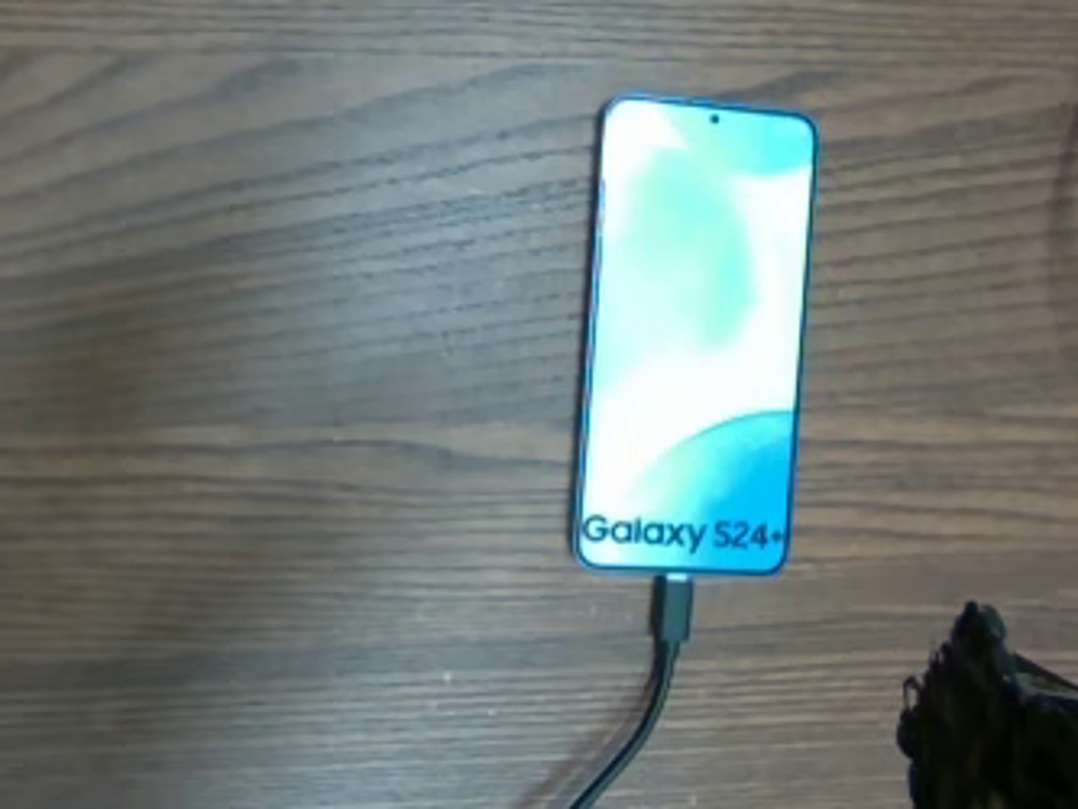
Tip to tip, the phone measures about 156 mm.
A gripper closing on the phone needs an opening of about 75 mm.
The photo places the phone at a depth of 352 mm.
